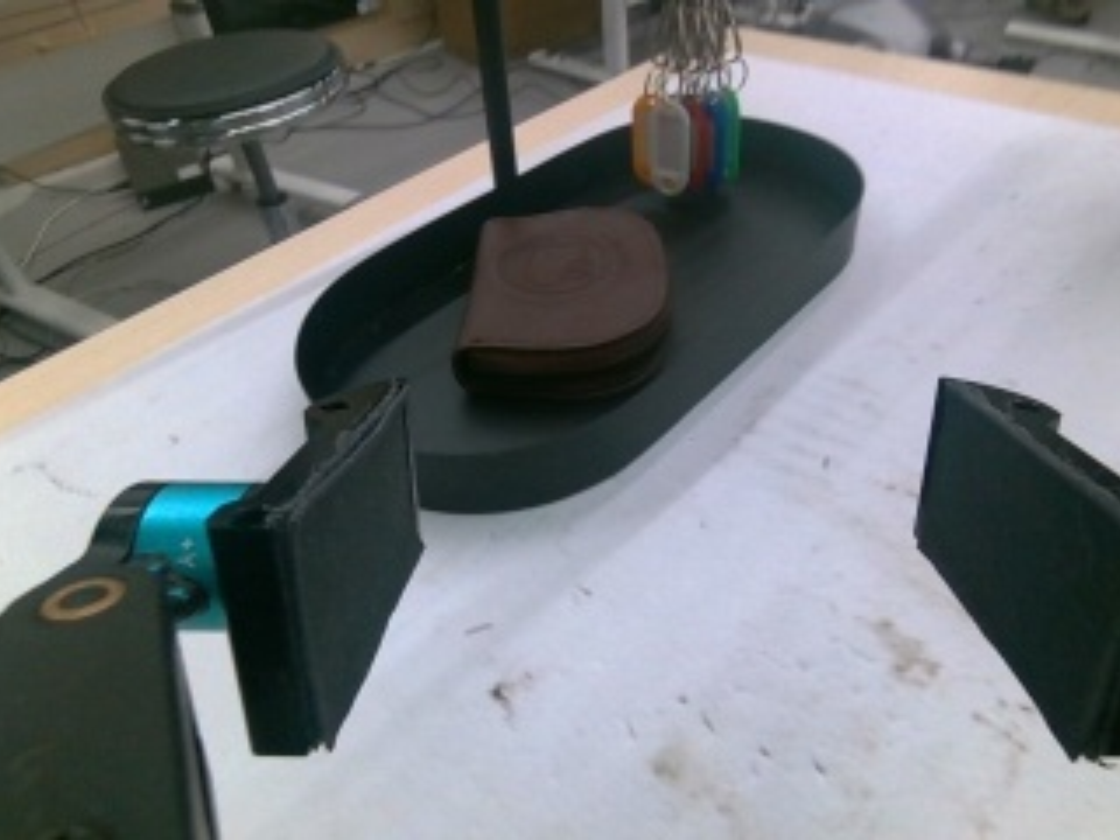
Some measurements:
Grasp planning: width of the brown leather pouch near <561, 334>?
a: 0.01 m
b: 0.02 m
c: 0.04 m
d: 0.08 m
d
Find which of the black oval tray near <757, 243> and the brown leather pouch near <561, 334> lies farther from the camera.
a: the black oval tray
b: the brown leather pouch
a
